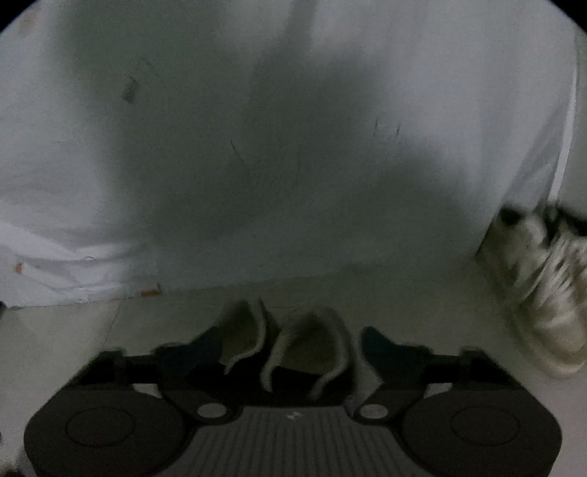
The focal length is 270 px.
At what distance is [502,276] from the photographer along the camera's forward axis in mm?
299

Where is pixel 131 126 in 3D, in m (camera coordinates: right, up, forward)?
(-0.194, 0.162, 0.249)

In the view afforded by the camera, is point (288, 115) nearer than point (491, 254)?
Yes

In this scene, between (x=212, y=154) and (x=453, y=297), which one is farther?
(x=453, y=297)

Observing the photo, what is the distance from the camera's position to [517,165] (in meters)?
0.25

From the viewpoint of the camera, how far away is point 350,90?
0.24 meters

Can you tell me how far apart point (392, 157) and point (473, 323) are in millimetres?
244

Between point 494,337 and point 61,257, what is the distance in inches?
30.01

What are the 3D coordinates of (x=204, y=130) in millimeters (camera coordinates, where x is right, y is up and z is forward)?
(-102, 149, 266)

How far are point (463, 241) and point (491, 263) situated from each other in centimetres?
5.2

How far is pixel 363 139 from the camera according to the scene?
0.28 m

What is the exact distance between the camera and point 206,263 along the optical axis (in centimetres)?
42.5

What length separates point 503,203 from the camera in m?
0.29

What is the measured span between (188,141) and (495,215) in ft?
1.33

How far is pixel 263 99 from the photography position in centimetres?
24.4

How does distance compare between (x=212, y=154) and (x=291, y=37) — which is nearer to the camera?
(x=291, y=37)

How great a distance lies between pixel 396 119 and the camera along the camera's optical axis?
257mm
